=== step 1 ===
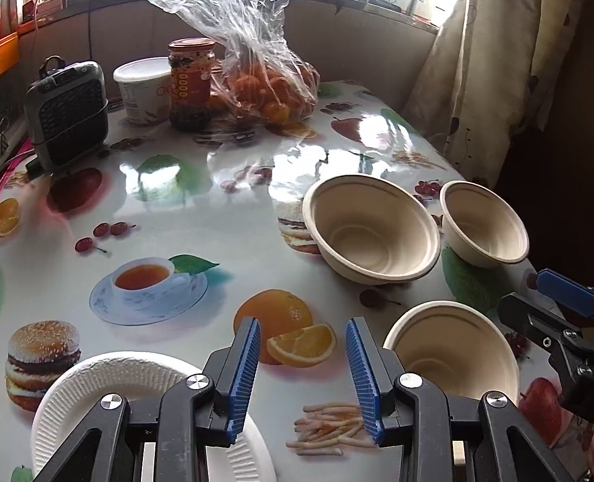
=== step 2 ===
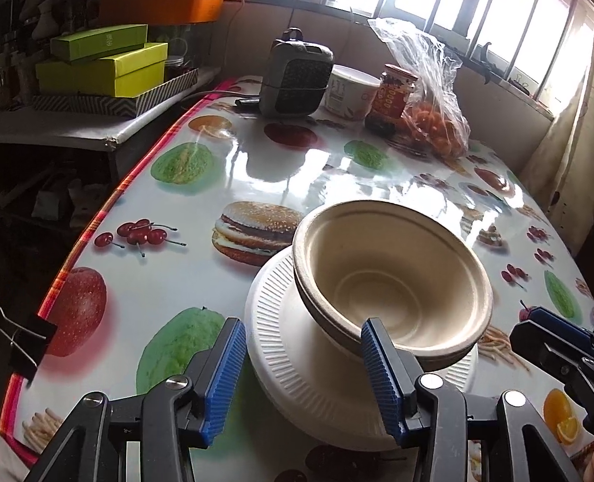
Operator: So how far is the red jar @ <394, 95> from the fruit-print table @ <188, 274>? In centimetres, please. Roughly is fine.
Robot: 45 centimetres.
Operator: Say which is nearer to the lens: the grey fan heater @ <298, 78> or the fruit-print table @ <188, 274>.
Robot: The fruit-print table.
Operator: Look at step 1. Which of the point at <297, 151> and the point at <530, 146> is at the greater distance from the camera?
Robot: The point at <530, 146>.
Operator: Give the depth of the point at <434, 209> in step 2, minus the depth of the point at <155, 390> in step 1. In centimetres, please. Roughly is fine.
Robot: 21 centimetres.
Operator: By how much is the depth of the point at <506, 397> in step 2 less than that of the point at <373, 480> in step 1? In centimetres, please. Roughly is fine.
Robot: 10 centimetres.
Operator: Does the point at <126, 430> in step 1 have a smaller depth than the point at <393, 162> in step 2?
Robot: Yes.
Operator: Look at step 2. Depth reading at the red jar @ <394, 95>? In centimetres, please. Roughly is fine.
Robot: 46 centimetres.
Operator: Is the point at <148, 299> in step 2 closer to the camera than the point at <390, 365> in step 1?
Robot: No.
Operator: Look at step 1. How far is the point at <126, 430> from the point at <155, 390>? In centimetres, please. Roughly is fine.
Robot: 12 centimetres.
